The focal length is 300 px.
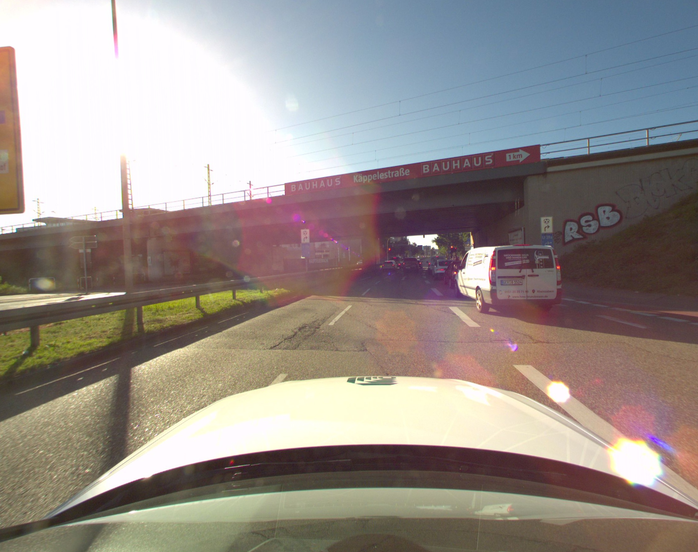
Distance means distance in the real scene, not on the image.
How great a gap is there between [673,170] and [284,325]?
68.1 ft

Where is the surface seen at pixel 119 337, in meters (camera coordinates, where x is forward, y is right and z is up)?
(5.63, -4.06, -1.06)

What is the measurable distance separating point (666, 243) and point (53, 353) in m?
18.5

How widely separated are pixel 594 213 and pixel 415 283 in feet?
35.2

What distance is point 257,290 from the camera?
13.7 meters

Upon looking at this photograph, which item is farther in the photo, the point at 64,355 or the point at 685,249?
the point at 685,249

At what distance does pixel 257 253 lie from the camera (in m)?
50.9

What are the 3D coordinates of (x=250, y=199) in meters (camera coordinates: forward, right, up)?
(25.61, -8.28, 6.43)

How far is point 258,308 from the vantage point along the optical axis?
31.0ft

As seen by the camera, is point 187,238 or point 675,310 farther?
point 187,238

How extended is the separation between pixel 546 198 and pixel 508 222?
5810 millimetres

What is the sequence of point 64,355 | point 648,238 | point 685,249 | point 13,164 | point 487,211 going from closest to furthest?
point 64,355
point 13,164
point 685,249
point 648,238
point 487,211

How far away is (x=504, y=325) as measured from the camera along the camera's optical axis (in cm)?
637

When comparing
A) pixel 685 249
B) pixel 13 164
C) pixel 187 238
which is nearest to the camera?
pixel 13 164

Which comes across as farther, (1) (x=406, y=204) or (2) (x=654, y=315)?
(1) (x=406, y=204)

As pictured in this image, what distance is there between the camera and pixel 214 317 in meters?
7.91

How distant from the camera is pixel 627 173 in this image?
1512cm

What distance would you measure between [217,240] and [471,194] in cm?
3517

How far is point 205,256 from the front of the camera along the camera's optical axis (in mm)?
39825

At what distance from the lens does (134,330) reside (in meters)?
6.12

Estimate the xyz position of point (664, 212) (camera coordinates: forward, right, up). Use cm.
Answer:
(1417, 1607, 319)

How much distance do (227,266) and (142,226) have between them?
1167 centimetres

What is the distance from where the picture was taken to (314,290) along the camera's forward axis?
1453cm
